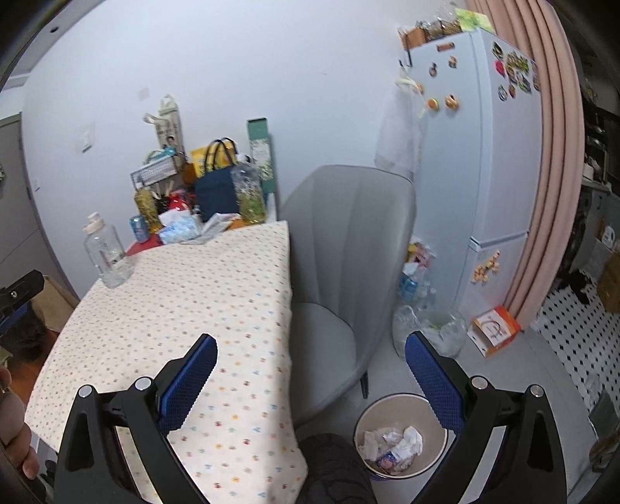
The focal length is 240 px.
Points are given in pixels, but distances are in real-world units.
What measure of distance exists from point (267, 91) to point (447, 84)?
77.9 cm

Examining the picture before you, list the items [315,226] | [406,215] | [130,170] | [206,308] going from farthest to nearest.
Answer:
[130,170], [315,226], [406,215], [206,308]

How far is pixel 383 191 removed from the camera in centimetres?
53.8

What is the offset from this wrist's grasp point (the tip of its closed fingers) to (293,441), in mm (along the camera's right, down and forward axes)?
(-23, 199, 128)

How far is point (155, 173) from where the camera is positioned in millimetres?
851

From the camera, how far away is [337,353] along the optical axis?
655 millimetres

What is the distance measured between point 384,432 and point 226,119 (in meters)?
1.410

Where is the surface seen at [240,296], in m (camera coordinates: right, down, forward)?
(-0.138, 0.060, 0.453)

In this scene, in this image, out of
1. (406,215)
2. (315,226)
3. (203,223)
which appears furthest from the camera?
(203,223)

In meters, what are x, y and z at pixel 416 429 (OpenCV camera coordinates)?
(0.330, 0.508, 0.557)

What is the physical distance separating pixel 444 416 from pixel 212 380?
0.321m

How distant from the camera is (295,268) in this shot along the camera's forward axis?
0.809 metres

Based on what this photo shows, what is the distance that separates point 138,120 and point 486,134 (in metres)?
1.520

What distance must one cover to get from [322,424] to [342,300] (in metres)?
0.565

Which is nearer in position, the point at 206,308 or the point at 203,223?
the point at 206,308

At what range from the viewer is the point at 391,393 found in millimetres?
910

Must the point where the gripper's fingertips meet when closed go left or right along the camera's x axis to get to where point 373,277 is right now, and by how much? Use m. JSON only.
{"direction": "right", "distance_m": 0.147}

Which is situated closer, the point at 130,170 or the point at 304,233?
the point at 304,233

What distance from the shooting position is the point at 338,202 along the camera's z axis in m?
0.674

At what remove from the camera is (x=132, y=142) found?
0.852 m

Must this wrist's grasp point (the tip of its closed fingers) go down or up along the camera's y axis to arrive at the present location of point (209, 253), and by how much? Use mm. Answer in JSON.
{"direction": "up", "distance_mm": 71}

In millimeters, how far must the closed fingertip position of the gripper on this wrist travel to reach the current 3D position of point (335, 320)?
657

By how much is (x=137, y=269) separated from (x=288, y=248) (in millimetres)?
489

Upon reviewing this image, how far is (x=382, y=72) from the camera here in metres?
0.832

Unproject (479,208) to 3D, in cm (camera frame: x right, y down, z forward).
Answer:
(64.2, -21.7, 71.5)

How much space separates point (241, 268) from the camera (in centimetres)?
53.9

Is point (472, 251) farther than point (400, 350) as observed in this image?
No
